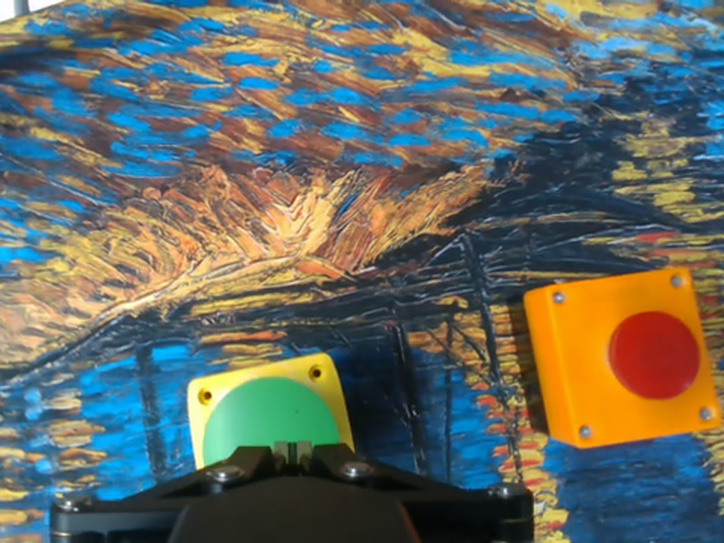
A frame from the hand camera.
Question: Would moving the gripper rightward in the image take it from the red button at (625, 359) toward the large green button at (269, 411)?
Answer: no

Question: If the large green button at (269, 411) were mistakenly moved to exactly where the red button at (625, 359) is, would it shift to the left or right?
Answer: right

